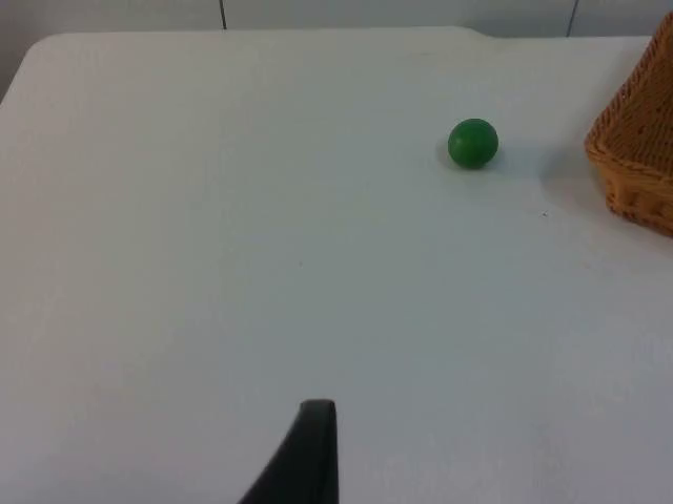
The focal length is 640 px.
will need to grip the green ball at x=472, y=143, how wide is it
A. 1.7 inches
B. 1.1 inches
A. 1.7 inches
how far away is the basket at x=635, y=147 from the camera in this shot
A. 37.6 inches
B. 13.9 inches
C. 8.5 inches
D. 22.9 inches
D. 22.9 inches
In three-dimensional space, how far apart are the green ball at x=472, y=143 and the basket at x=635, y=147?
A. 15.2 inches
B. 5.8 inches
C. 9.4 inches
B. 5.8 inches
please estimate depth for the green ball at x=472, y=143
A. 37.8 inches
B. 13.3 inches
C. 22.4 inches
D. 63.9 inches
C. 22.4 inches
